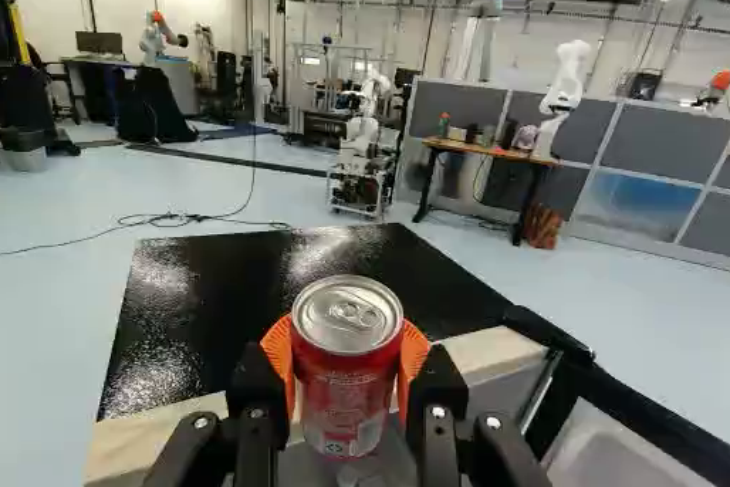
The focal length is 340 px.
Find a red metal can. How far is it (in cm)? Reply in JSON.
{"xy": [347, 317], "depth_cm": 17.8}
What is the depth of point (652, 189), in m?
2.99
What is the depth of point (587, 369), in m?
0.37
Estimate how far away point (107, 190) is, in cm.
296.1
